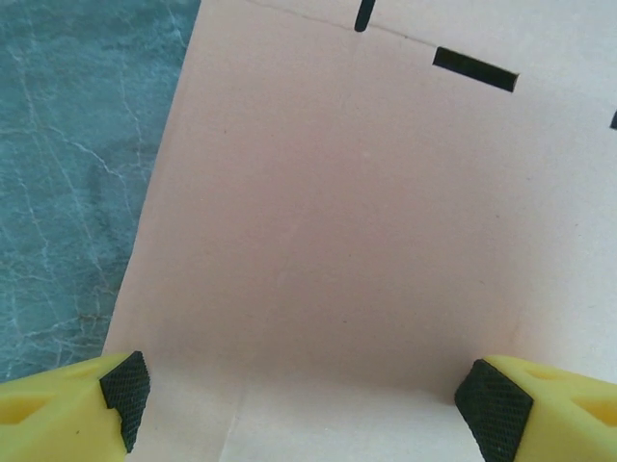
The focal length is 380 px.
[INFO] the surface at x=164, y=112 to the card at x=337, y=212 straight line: 5.0 centimeters
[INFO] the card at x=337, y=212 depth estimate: 9.3 centimeters
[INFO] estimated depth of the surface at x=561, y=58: 9.5 centimeters
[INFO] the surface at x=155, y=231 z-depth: 9.5 centimeters
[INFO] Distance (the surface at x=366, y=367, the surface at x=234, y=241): 4.7 centimeters
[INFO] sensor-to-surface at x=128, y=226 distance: 9.6 centimeters
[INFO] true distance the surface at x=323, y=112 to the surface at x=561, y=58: 6.2 centimeters
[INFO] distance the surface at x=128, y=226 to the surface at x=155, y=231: 0.8 centimeters
